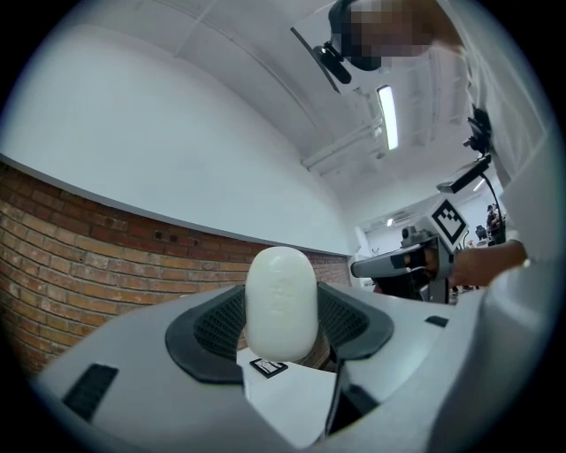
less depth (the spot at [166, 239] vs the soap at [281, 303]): soap at [281, 303]
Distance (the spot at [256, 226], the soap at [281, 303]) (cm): 74.6
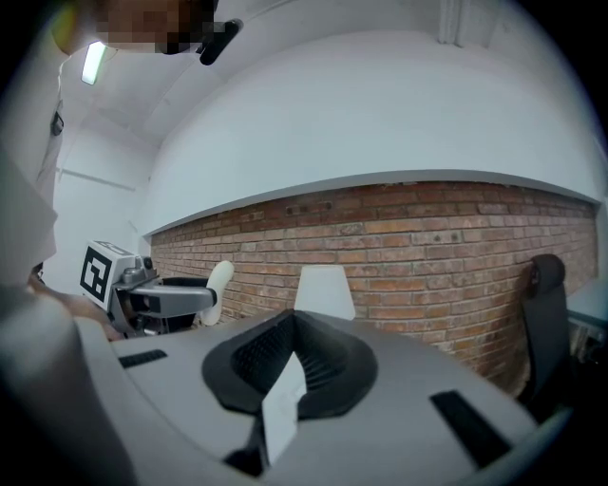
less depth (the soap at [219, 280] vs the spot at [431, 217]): soap at [219, 280]
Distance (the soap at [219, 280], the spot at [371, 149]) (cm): 58.0
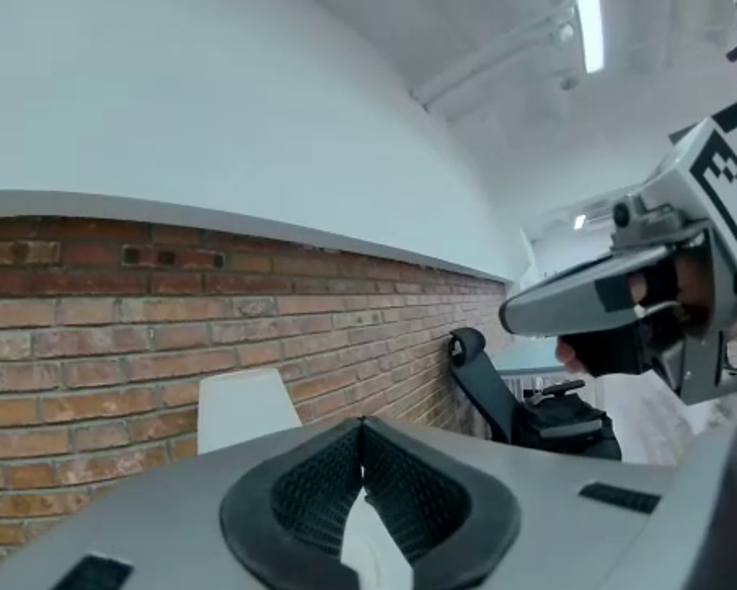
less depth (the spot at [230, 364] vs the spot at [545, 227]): spot at [230, 364]
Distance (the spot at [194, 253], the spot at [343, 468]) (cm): 56.4
